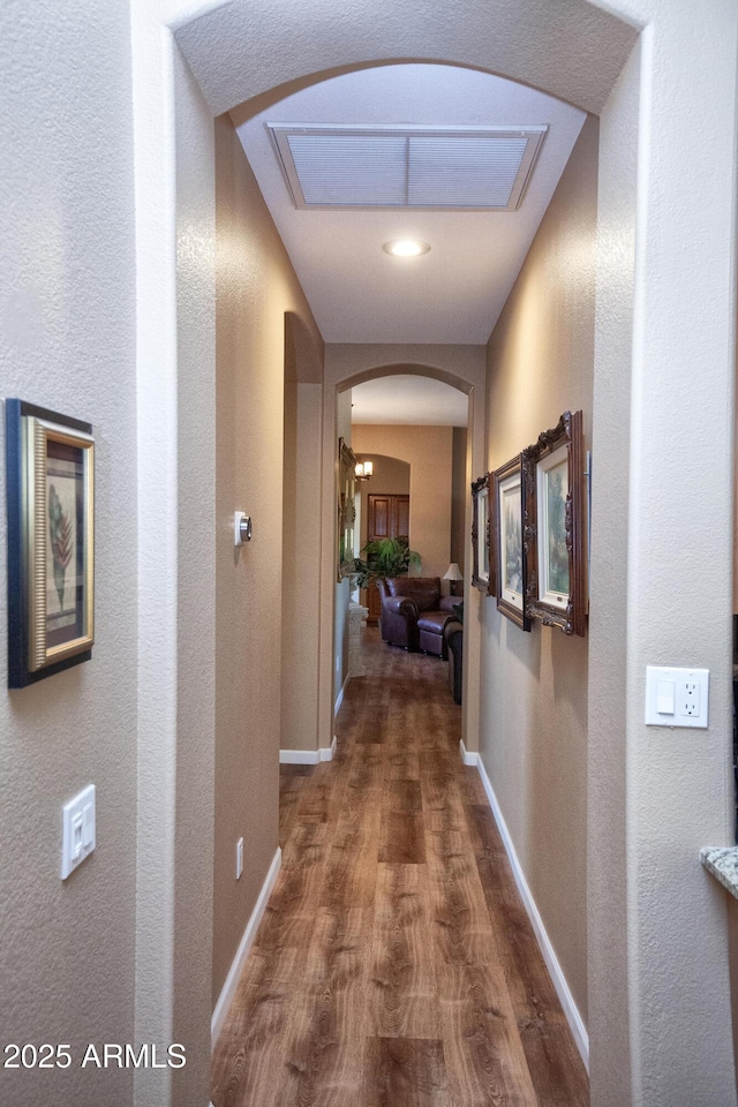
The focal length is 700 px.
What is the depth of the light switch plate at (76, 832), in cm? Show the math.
Endpoints: (93, 784), (61, 880)
Actual span ≈ 15.6 cm
Span in the image = sqrt((93 - 61)^2 + (880 - 784)^2) = 101 px
Depth = focal length * actual span / span in the image = 700 * 15.6 / 101 = 108.1 cm
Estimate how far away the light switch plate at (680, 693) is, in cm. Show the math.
Endpoints: (644, 697), (708, 697)
Actual span ≈ 11.6 cm
Span in the image = 708 - 644 = 64 px
Depth = focal length * actual span / span in the image = 700 * 11.6 / 64 = 126.9 cm
